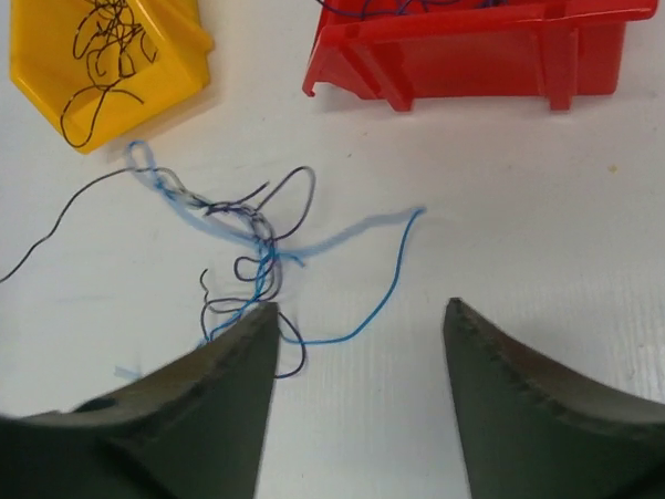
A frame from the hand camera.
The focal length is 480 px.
Please identify which of the point at [417, 288] and the point at [602, 304] is nearest the camera. Answer in a sentence. Of the point at [417, 288] and the point at [602, 304], the lower depth value goes to the point at [602, 304].
Which of the point at [405, 175] and the point at [599, 459] is the camera farther from? Answer in a sentence. Of the pair the point at [405, 175] and the point at [599, 459], the one farther out is the point at [405, 175].
what is distance of the point at [205, 186] to the camera
Answer in a sentence. In camera coordinates, the point at [205, 186] has a depth of 35.4 cm.
How far back from the lens is the point at [612, 157]? Answer in a sentence. The estimated depth of the point at [612, 157] from the camera is 23.3 cm.
